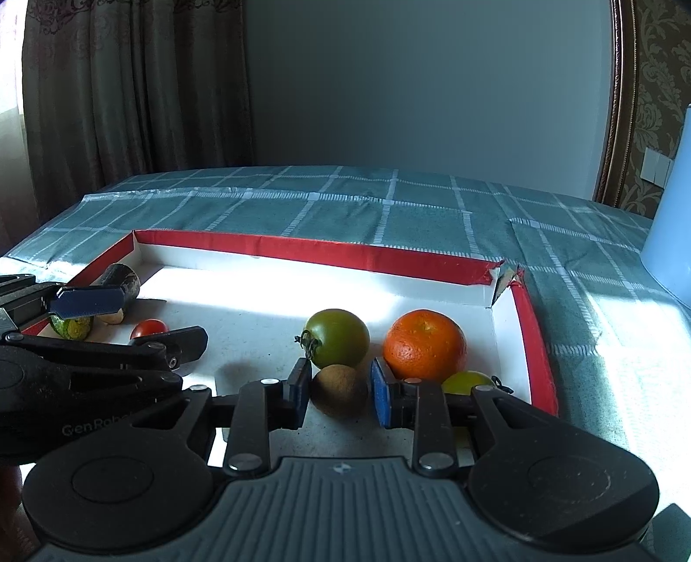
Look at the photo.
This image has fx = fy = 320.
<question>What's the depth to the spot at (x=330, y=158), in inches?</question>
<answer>44.6 in</answer>
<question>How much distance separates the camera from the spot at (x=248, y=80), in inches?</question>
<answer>42.3 in</answer>
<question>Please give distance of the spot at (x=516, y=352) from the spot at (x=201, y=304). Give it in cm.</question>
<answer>21.3 cm</answer>
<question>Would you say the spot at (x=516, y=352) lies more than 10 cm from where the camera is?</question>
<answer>Yep</answer>
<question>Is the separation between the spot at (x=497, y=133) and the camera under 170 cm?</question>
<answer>Yep</answer>
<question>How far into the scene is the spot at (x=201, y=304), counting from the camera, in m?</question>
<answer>0.222 m</answer>
